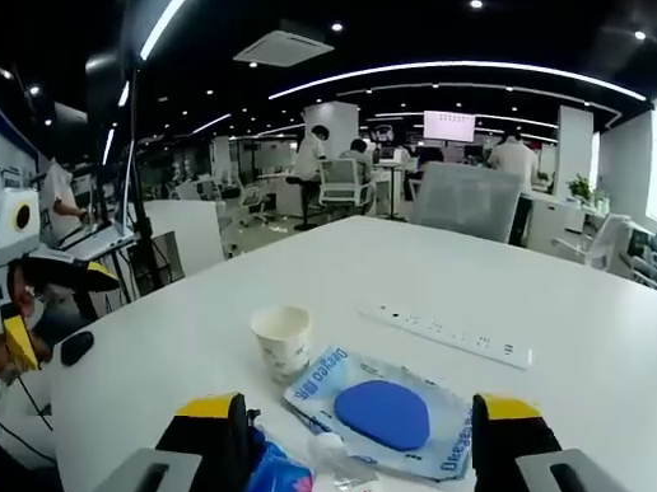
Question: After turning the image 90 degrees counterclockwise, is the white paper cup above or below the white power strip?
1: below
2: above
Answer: 1: below

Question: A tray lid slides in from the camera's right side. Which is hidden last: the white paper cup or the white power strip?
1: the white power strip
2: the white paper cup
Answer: 2: the white paper cup

